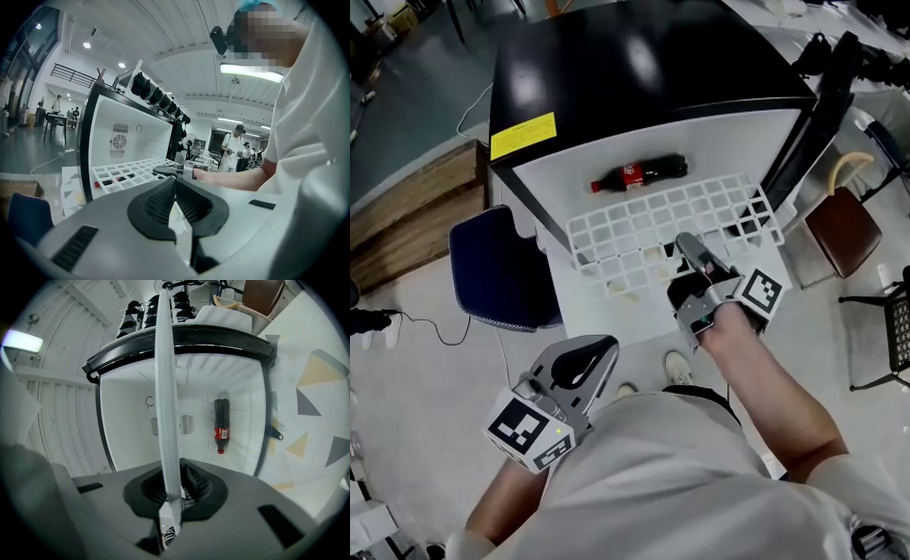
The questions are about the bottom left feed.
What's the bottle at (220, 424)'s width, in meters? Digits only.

0.057

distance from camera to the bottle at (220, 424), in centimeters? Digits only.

30.3

